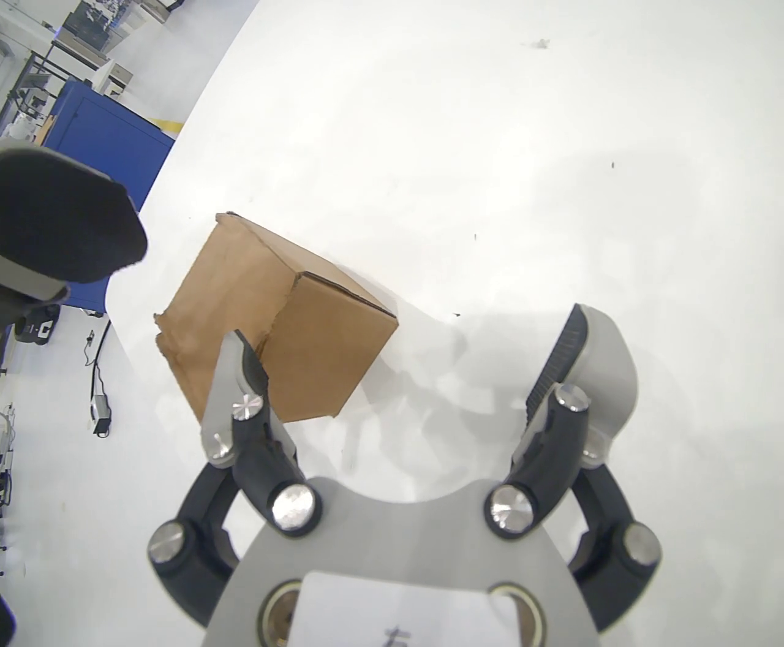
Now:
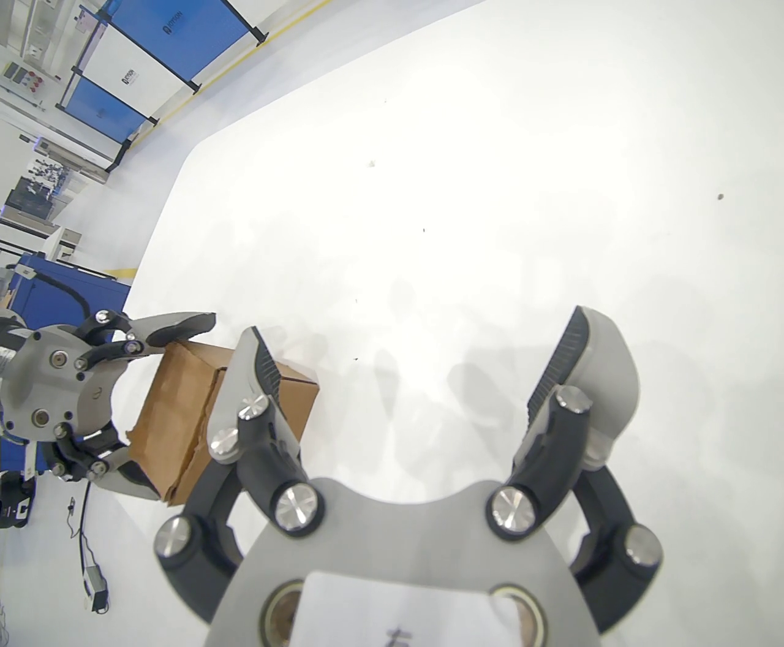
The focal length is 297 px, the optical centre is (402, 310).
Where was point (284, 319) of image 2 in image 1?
[364, 222]
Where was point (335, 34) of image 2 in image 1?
out of view
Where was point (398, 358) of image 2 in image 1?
[524, 322]
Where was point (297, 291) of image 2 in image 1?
[389, 191]
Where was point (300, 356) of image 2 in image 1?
[377, 276]
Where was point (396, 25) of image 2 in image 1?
out of view
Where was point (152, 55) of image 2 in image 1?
out of view
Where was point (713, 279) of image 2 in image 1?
out of view
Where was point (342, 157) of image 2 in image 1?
[496, 19]
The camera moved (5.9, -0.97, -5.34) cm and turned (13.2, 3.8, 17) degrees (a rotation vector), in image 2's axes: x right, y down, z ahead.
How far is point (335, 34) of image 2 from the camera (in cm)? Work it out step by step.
Match in image 1: out of view, so can't triangulate
Depth by eye ≈ 205.6 cm
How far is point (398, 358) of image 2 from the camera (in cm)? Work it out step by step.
Match in image 1: (524, 322)
Lens distortion: small
Without the rotation = (524, 322) rotated by (-13.2, -3.8, -17) degrees = (512, 356)
Disparity in x = 512 − 398 = 114 px
Pixels from centre = 512 − 402 = 110 px
Depth = (focal length × move right − pixels from centre × move ahead) ÷ disparity = (297 × 5.9 − 110 × (-5.34)) ÷ 114 = (1752.3 − (-587.4)) ÷ 114 = 2339.7 ÷ 114 = 20.5 cm
